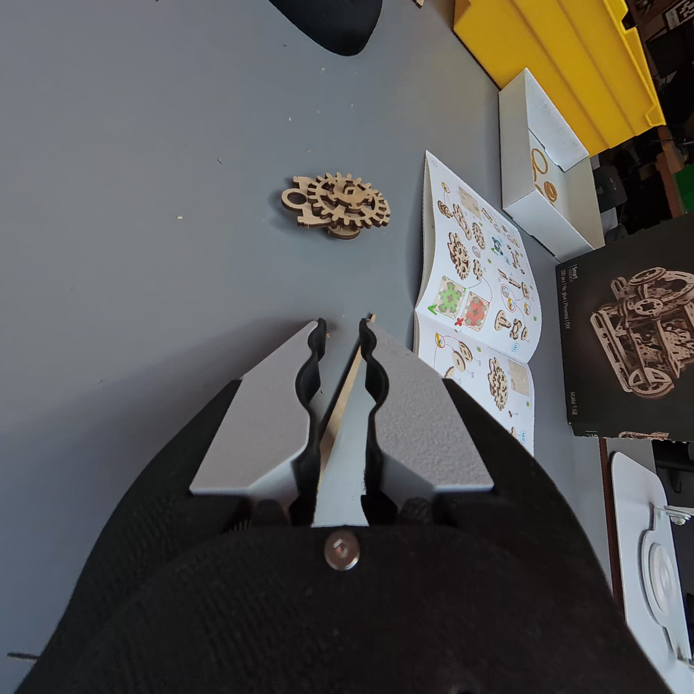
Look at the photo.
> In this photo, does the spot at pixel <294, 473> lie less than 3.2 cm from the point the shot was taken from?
no
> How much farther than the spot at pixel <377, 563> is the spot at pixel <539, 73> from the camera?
The spot at pixel <539, 73> sits 29 cm further back.
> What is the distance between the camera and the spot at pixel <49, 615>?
I'd say 9 cm.
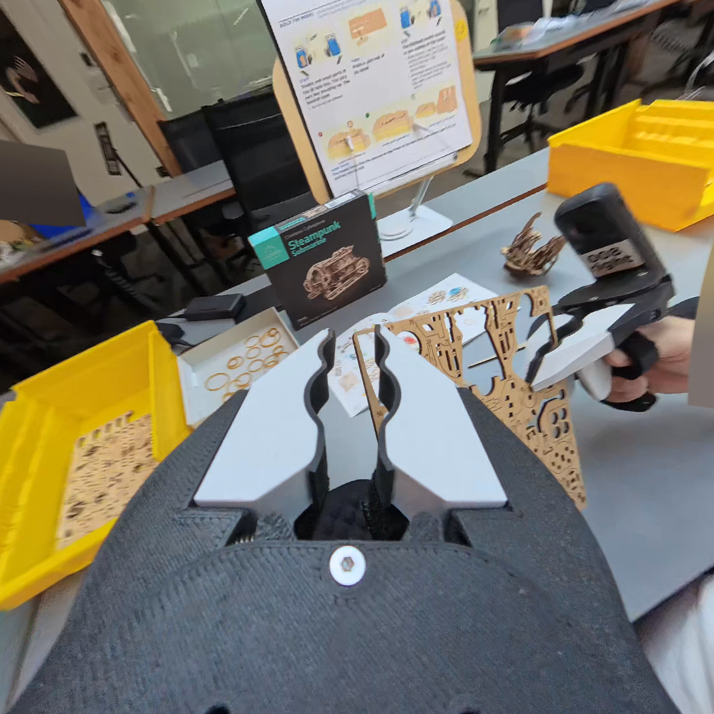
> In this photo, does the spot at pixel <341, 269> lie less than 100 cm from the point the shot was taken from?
yes
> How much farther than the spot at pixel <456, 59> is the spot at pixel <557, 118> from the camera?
The spot at pixel <557, 118> sits 253 cm further back.
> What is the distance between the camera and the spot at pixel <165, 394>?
I'd say 40 cm.
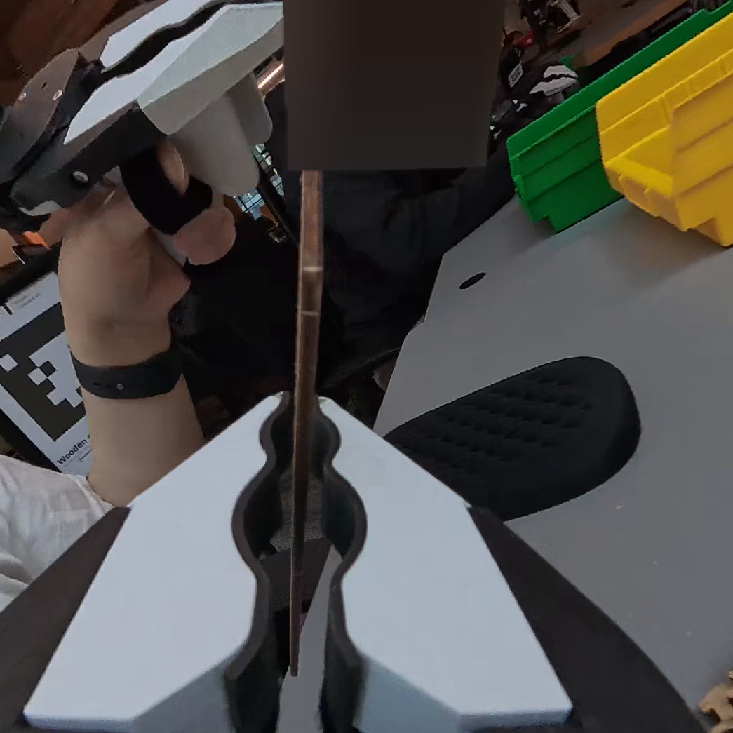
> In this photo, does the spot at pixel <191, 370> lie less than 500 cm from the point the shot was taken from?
yes
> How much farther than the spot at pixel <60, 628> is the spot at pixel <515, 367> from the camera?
The spot at pixel <515, 367> sits 39 cm further back.
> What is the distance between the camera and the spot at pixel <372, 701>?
I'd say 7 cm.
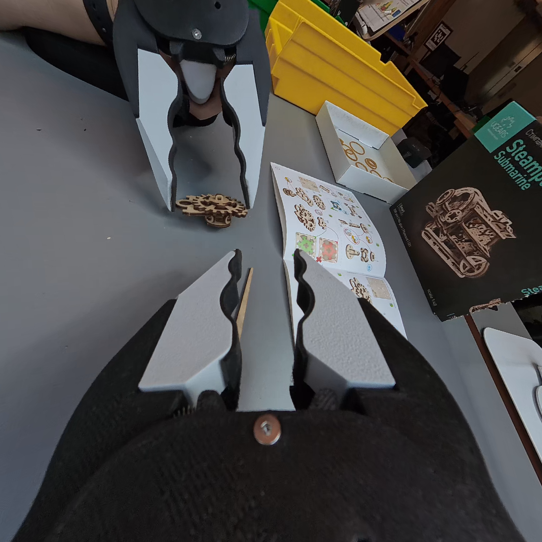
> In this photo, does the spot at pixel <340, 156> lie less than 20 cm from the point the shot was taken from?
no
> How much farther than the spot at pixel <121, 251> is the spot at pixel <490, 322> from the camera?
The spot at pixel <490, 322> sits 18 cm further back.
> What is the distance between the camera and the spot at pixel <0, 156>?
I'd say 16 cm.
